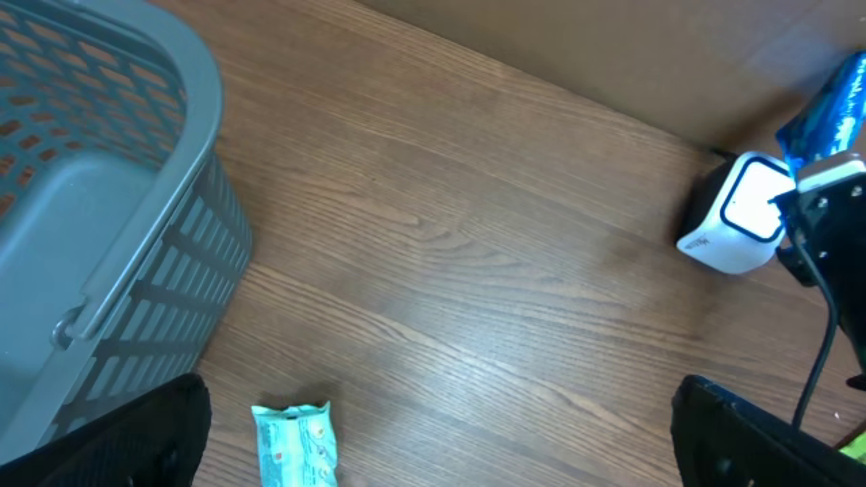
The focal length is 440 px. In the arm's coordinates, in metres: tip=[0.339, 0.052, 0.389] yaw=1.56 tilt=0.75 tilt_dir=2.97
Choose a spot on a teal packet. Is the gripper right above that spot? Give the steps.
Teal packet: pixel (292, 430)
Where the gripper would land: (380, 377)
Gap right in the image: about -0.081 m
Gap up in the image: about -0.049 m
Image right, in the arm's axes = (cos(yaw), sin(yaw)) = (cos(1.56), sin(1.56)) = (0.011, 1.000)
Image up, in the arm's axes = (-sin(yaw), cos(yaw)) = (-1.000, 0.011)
Move = gap right * image right + gap up * image up = -0.081 * (0.011, 1.000) + (-0.049) * (-1.000, 0.011) = (0.048, -0.082) m
New position = tip + move = (0.339, 0.052) + (0.048, -0.082) = (0.387, -0.030) m
Length of the move = sqrt(0.048^2 + (-0.082)^2) = 0.095 m
Lined up (within 0.02 m)? 0.095 >= 0.02, so no
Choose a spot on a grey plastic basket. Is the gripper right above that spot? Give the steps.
Grey plastic basket: pixel (127, 238)
Where the gripper would land: (380, 377)
Gap right in the image: about -0.134 m
Gap up in the image: about 0.068 m
Image right, in the arm's axes = (cos(yaw), sin(yaw)) = (cos(1.56), sin(1.56)) = (0.011, 1.000)
Image up, in the arm's axes = (-sin(yaw), cos(yaw)) = (-1.000, 0.011)
Move = gap right * image right + gap up * image up = -0.134 * (0.011, 1.000) + 0.068 * (-1.000, 0.011) = (-0.069, -0.133) m
New position = tip + move = (0.339, 0.052) + (-0.069, -0.133) = (0.270, -0.081) m
Length of the move = sqrt((-0.069)^2 + (-0.133)^2) = 0.150 m
Lined up (within 0.02 m)? 0.150 >= 0.02, so no
